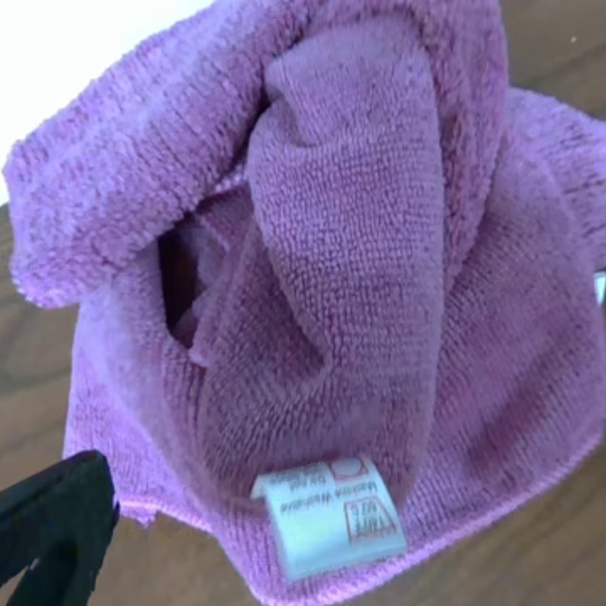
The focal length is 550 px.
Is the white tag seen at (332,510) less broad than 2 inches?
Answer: Yes.
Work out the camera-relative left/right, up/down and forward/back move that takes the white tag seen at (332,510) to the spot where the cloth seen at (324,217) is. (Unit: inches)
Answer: left 0.1, up 2.1 and forward 0.9
